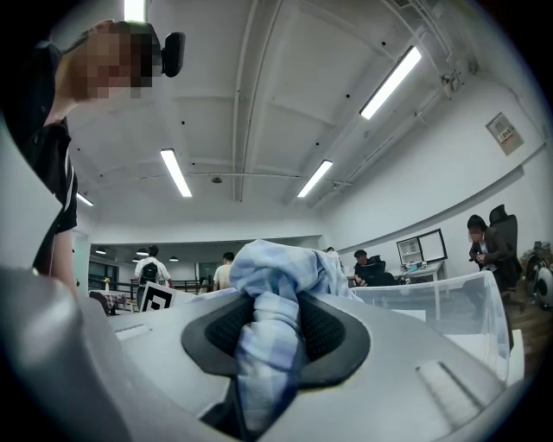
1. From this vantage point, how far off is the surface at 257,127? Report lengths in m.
Close to 1.807 m.
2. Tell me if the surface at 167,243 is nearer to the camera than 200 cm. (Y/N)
N.
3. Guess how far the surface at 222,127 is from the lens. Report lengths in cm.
Roughly 185.9 cm.
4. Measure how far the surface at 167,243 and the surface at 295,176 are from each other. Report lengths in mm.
approx 3663 mm
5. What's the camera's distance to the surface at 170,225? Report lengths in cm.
Close to 296.6 cm.
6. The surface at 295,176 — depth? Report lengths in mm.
Estimated at 2631 mm.
